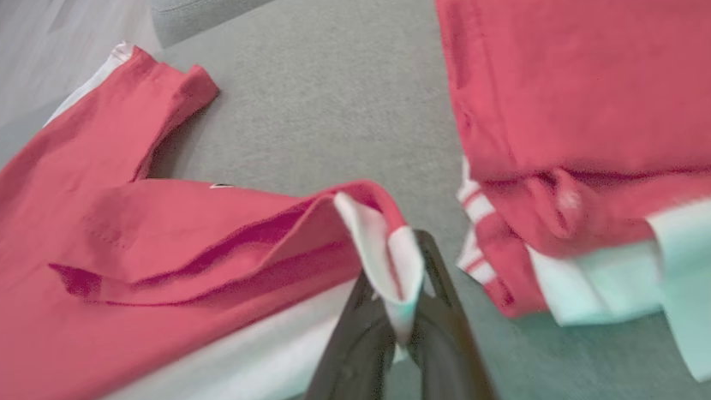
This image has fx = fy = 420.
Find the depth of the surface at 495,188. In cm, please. About 15.4 cm from the camera.
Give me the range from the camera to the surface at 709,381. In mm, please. I'd estimate 120 mm.
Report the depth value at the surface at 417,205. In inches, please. It's about 7.3 in away.
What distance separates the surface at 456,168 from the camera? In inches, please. About 7.4 in.
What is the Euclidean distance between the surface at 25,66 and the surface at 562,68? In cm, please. About 186.0 cm apart.
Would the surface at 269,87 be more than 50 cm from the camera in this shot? no
